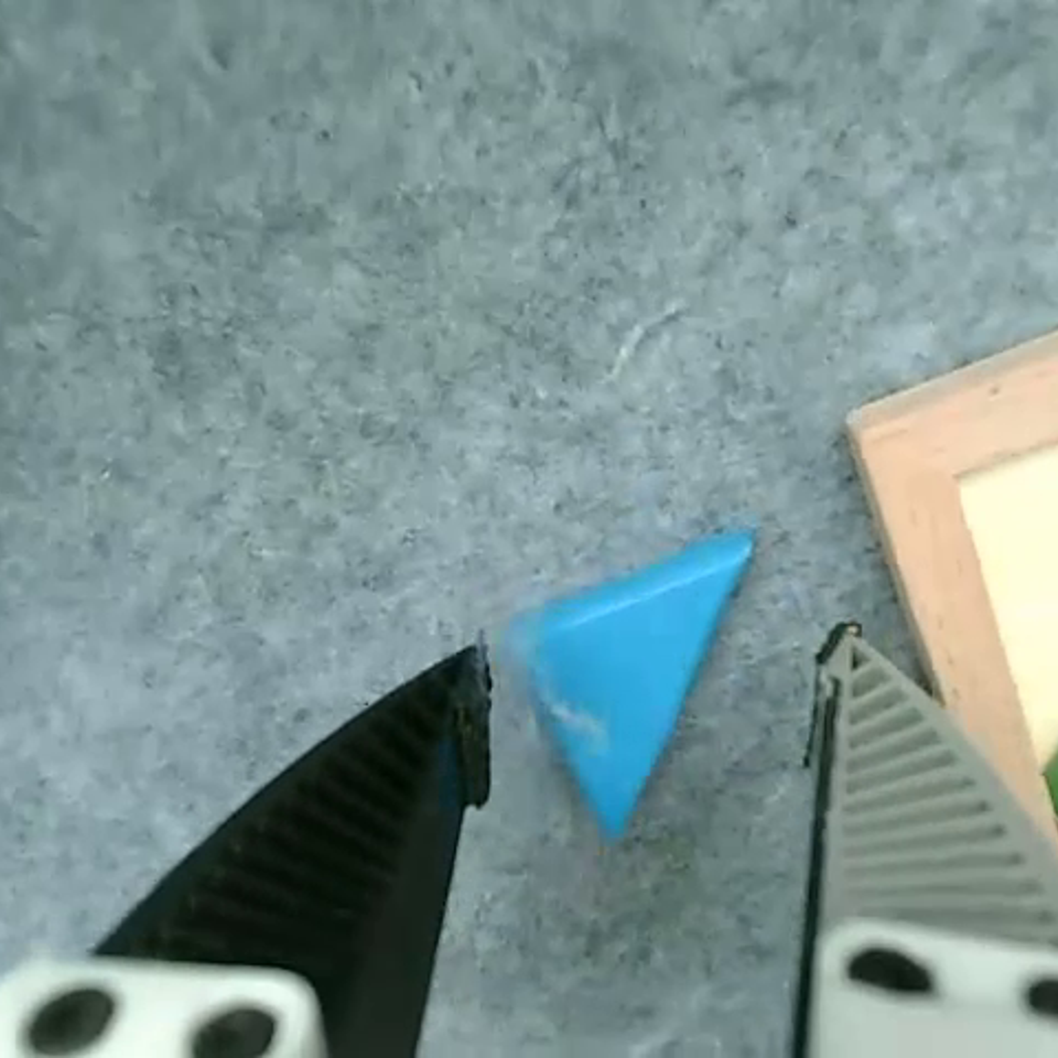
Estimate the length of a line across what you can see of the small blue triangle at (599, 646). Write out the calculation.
Actual span ≈ 2.4 cm
Edge pixels: (528, 614), (690, 688)
Span in pixels = √((690 - 528)² + (688 - 614)²) = 178 px
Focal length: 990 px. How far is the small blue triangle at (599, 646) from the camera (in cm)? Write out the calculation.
Depth = focal length · actual span / span in pixels = 990 · 2.4 / 178 = 13.3 cm
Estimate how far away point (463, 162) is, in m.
0.118
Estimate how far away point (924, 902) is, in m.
0.078
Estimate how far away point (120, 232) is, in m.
0.123
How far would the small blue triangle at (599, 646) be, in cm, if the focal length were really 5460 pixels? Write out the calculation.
Depth = focal length · actual span / span in pixels = 5460 · 2.4 / 178 = 73.6 cm
